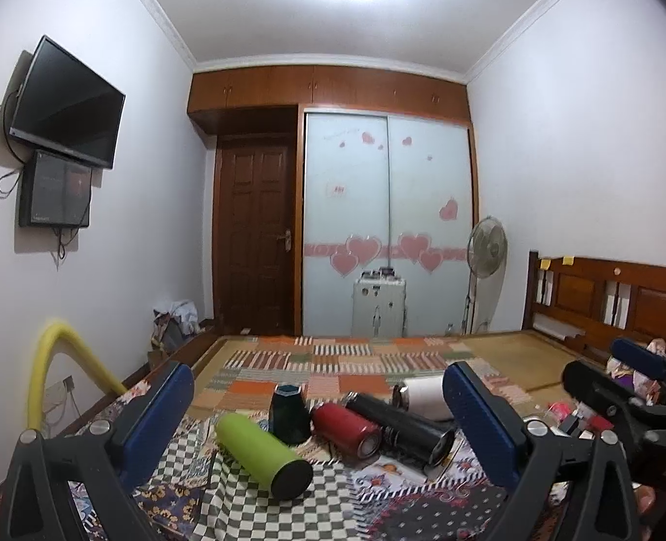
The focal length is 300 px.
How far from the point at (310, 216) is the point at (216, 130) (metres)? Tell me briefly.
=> Around 1.44 m, point to point.
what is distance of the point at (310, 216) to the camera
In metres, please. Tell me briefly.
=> Roughly 2.32 m.
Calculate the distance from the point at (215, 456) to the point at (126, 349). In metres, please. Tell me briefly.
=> Estimated: 1.50 m.
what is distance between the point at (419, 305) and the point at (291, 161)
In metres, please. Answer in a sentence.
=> That's roughly 1.82 m.
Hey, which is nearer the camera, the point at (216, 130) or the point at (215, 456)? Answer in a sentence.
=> Pretty sure it's the point at (215, 456).
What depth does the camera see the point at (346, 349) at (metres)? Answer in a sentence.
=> I'd say 1.39 m.
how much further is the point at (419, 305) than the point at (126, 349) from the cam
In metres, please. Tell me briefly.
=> About 1.00 m.
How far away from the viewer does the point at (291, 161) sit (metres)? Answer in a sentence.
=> It's 2.83 m away.
